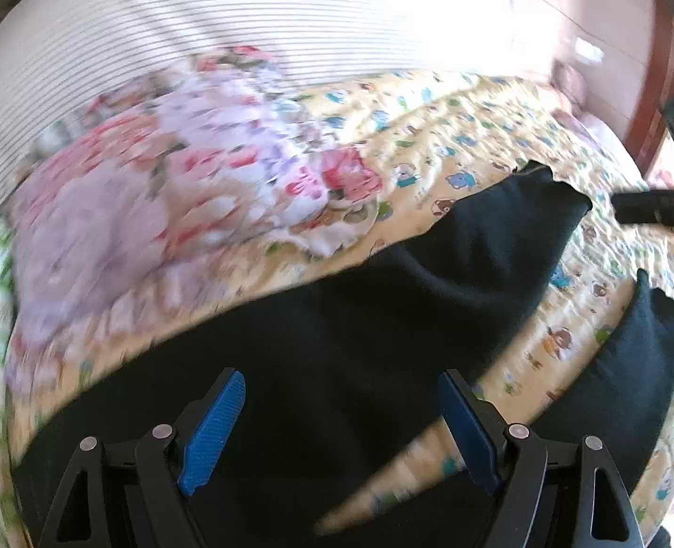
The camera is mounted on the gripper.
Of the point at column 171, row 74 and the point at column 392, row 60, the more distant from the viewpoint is the point at column 392, row 60.
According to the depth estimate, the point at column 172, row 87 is 10 in from the camera.
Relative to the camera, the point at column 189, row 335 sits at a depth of 7 in.
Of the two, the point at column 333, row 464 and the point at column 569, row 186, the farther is the point at column 569, row 186.
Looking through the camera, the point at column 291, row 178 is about 10 in away.
